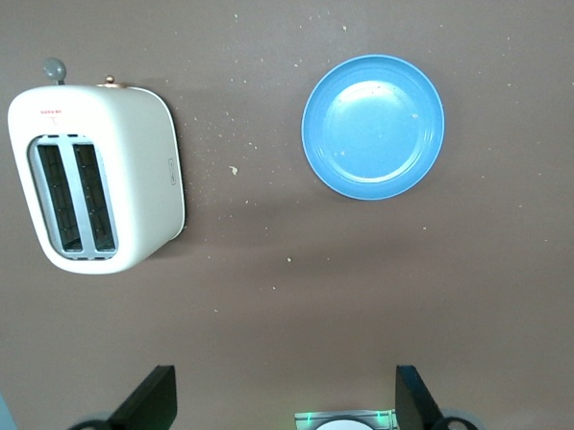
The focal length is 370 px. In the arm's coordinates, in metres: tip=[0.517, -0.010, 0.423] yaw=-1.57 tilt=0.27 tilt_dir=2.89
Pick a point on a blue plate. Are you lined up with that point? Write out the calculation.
Blue plate: at (372, 125)
Spot straight below the gripper: (322, 180)
Error right in the picture ≈ 0.072 m
Error up in the picture ≈ 0.076 m
Picture right, in the arm's axes = (cos(yaw), sin(yaw)) = (cos(-1.57), sin(-1.57)) = (0.001, -1.000)
Picture up, in the arm's axes = (-sin(yaw), cos(yaw)) = (1.000, 0.001)
Move = error right * picture right + error up * picture up = 0.072 * (0.001, -1.000) + 0.076 * (1.000, 0.001) = (0.076, -0.072) m
Target = tip + move = (0.517, -0.010) + (0.076, -0.072) = (0.593, -0.082) m
Distance to move = sqrt(0.076^2 + (-0.072)^2) = 0.105 m
Lined up (within 0.02 m)? 0.105 >= 0.02, so no
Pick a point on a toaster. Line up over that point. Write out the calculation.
Toaster: at (97, 156)
Spot straight below the gripper: (322, 180)
Error right in the picture ≈ -0.244 m
Error up in the picture ≈ 0.058 m
Picture right, in the arm's axes = (cos(yaw), sin(yaw)) = (cos(-1.57), sin(-1.57)) = (0.001, -1.000)
Picture up, in the arm's axes = (-sin(yaw), cos(yaw)) = (1.000, 0.001)
Move = error right * picture right + error up * picture up = -0.244 * (0.001, -1.000) + 0.058 * (1.000, 0.001) = (0.058, 0.244) m
Target = tip + move = (0.517, -0.010) + (0.058, 0.244) = (0.575, 0.234) m
Distance to move = sqrt(0.058^2 + 0.244^2) = 0.251 m
Lined up already (within 0.02 m)? 0.251 >= 0.02, so no
